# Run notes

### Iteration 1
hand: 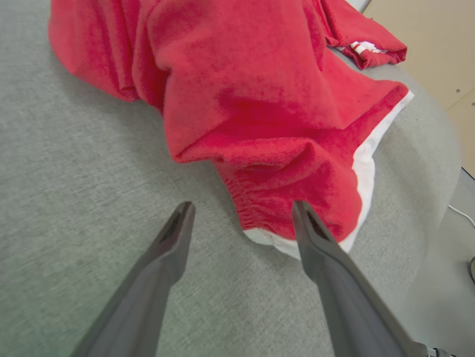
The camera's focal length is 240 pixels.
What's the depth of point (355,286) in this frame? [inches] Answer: 2.5 inches from the camera.
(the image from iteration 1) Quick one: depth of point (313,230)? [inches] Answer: Its depth is about 3.3 inches.

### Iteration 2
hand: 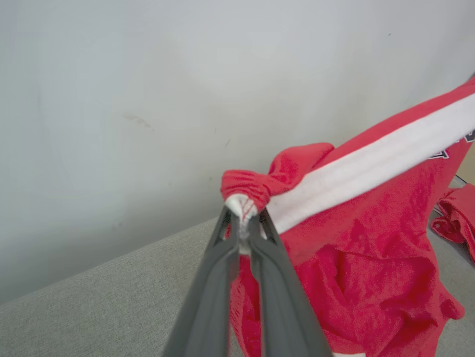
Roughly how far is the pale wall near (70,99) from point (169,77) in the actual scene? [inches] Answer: Estimated: 4.3 inches.
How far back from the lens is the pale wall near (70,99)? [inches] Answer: Roughly 10.1 inches from the viewpoint.
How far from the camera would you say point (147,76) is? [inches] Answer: 10.9 inches or so.
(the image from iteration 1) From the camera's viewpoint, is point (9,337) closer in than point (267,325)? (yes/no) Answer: yes
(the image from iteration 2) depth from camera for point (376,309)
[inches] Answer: Approximately 9.9 inches.
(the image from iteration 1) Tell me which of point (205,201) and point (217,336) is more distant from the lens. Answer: point (205,201)
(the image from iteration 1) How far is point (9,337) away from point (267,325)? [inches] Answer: About 4.0 inches.
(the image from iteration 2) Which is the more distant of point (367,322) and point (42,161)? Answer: My answer is point (42,161).
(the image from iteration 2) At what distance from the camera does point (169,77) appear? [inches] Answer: It's roughly 11.3 inches from the lens.
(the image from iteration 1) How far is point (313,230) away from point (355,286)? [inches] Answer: I get 0.9 inches.
